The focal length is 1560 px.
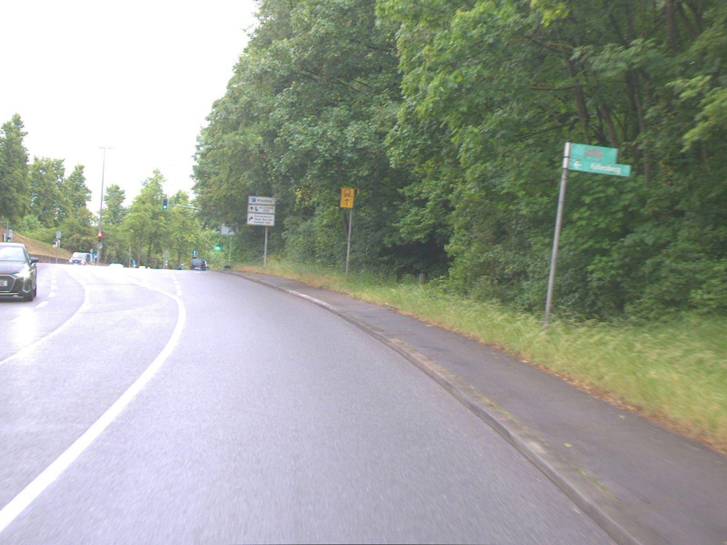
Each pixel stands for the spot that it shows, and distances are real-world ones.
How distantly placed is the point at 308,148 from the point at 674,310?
25.5 metres

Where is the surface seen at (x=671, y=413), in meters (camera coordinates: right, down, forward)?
(2.58, 1.17, 13.06)

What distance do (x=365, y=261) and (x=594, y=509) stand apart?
4792cm

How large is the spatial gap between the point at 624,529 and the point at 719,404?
409 centimetres

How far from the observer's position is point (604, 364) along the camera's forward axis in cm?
1553

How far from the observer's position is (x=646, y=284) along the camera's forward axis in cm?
2488

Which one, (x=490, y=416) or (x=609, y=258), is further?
(x=609, y=258)

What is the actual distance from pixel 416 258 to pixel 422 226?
3.97 m

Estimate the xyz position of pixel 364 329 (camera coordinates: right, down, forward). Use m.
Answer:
(0.01, 1.01, 27.47)

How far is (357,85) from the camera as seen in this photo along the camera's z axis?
59440mm

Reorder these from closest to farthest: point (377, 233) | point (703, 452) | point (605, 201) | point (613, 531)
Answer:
point (613, 531) < point (703, 452) < point (605, 201) < point (377, 233)

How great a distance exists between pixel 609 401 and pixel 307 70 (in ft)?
122

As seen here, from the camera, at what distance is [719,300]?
2275cm

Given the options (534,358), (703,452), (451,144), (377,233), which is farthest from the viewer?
(377,233)

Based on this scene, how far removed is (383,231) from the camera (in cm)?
5202

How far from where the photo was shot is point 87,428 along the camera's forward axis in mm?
12943

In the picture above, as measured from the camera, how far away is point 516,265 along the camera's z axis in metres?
31.6

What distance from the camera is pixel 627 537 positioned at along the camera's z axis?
801cm

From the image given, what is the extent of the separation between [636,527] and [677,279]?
1660 centimetres

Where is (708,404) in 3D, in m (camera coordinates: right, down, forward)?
(2.68, 1.02, 12.10)

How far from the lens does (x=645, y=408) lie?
13.8m

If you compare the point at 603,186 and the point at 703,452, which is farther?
the point at 603,186

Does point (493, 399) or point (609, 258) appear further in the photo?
point (609, 258)
